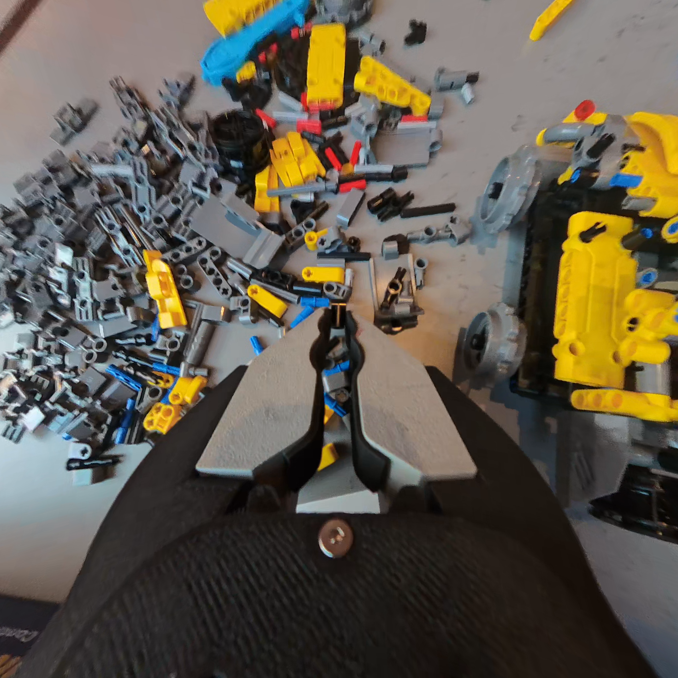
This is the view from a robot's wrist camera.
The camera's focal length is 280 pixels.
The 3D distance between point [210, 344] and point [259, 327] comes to 3 centimeters.
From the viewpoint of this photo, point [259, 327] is 16 centimeters away.
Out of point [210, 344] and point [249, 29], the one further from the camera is point [249, 29].
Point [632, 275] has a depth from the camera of 12 centimeters.
